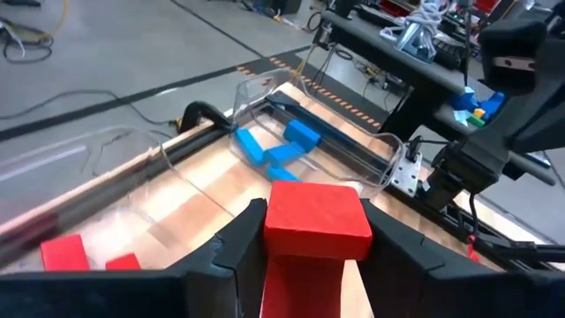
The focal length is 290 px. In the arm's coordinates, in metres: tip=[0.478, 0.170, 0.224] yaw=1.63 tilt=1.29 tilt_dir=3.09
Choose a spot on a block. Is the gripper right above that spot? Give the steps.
Block: at (317, 222)
Going straight down, the gripper lands at: (311, 211)
Offset right in the picture ≈ -0.006 m, ignoring height (the point only appears right of the landing spot because of the viewpoint)
Offset up in the picture ≈ -0.020 m
Picture right, in the arm's axes = (cos(yaw), sin(yaw)) = (cos(1.63), sin(1.63)) = (-0.059, 0.998)
Picture up, in the arm's axes = (-sin(yaw), cos(yaw)) = (-0.998, -0.059)
Move = offset right · picture right + offset up · picture up = -0.006 · (-0.059, 0.998) + (-0.020) · (-0.998, -0.059) = (0.020, -0.005) m
Goal = tip + move = (0.478, 0.170) + (0.020, -0.005) = (0.498, 0.165) m
Length of the move = √(0.020² + (-0.005)²) = 0.021 m
Lined up (within 0.02 m)? 0.021 ≥ 0.02, so no
